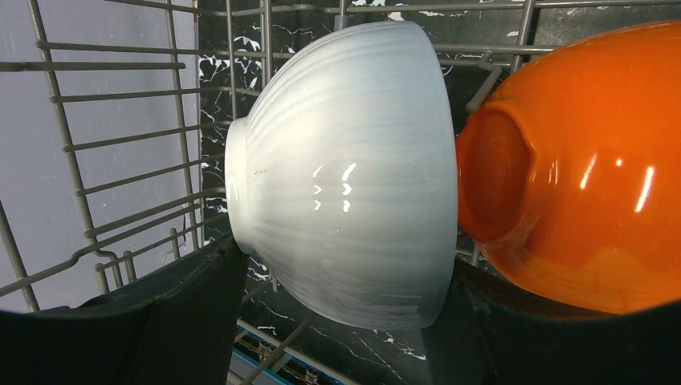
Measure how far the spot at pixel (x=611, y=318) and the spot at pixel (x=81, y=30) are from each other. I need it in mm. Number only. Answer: 378
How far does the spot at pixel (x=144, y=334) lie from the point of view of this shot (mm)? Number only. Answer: 66
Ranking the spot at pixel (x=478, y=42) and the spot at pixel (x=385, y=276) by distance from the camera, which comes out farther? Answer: spot at pixel (x=478, y=42)
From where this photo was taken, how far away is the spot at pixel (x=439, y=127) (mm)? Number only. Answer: 84
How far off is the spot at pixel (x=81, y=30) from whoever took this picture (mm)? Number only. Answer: 285
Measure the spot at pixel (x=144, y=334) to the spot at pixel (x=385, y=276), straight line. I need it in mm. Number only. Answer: 56
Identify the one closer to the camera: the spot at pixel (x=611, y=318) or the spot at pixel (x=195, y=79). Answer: spot at pixel (x=611, y=318)
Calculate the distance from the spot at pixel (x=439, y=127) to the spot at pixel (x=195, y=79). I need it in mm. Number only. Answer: 343
